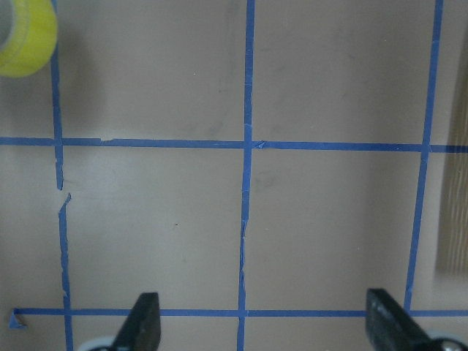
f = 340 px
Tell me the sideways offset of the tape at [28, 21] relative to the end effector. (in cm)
22.1 to the left
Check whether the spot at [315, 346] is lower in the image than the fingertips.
yes
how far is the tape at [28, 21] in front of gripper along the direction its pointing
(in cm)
20.0
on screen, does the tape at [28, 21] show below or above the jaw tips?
above
